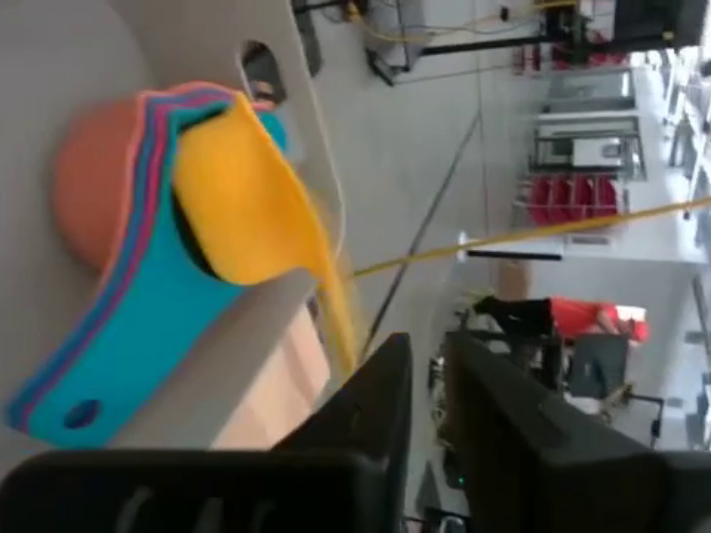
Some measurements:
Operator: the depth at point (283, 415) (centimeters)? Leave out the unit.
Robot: 35.0
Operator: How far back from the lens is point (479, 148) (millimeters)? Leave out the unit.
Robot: 4618
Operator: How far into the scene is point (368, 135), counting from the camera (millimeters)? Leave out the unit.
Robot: 2418
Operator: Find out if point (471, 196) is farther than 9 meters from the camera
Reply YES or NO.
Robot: NO
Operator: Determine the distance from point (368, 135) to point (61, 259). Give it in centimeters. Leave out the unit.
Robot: 233.0
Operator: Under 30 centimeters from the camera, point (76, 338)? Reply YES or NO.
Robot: YES
